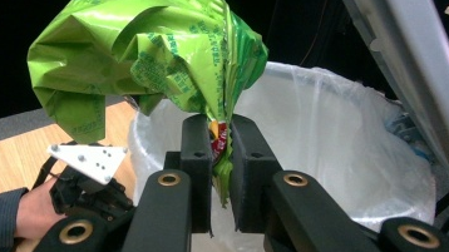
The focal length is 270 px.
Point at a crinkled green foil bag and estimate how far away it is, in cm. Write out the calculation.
Position in the image: (147, 39)
Edge pixels: (49, 24), (235, 103)
Size in the image = √((235 − 49)² + (103 − 24)²) = 202 px
Real size ≈ 7.0 cm
Distance = focal length × real size ÷ size in the image = 270 × 7.0 ÷ 202 = 9.4 cm
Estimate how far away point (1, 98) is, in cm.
137.5
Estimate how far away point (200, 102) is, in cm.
10.1
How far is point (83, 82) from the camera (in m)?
0.11
